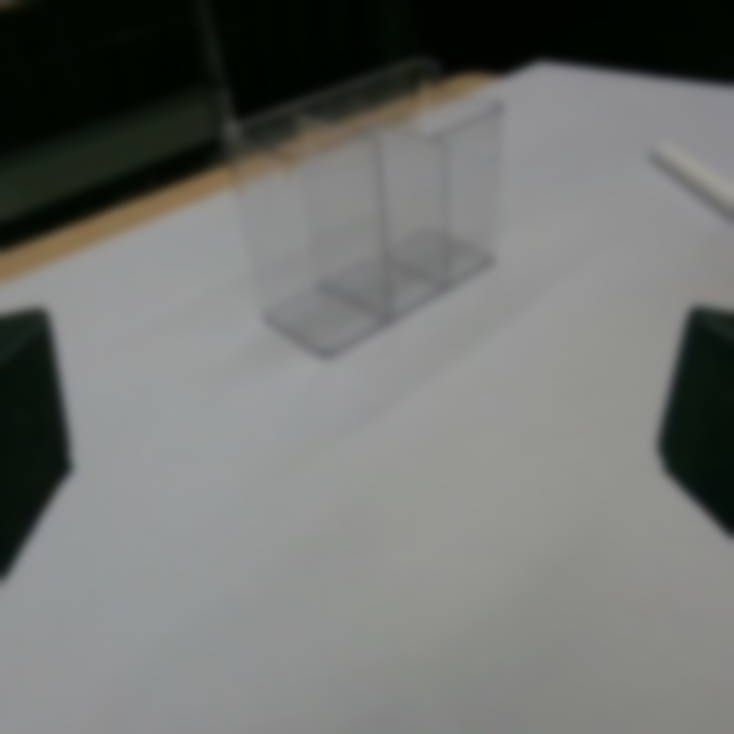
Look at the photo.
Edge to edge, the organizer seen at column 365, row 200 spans 5 inches.
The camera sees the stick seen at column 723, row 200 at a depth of 15 inches.
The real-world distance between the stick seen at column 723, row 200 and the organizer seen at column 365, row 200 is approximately 9 inches.
